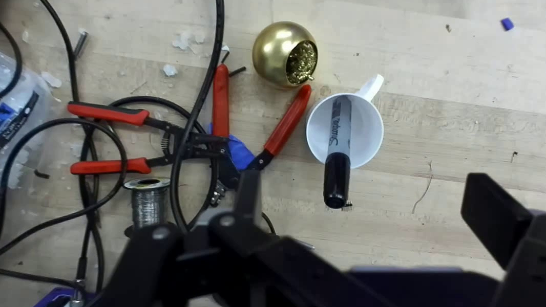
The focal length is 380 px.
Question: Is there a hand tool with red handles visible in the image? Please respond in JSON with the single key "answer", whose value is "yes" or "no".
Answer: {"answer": "yes"}

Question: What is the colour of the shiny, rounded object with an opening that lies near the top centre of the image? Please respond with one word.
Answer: Gold

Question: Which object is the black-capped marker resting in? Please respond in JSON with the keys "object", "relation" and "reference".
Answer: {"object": "black-capped marker", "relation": "in", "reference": "white mug"}

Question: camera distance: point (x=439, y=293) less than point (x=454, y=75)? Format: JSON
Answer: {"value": true}

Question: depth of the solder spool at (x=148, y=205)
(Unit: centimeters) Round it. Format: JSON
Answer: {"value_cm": 41}

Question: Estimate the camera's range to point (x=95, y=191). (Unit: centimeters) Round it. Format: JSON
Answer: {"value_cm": 44}

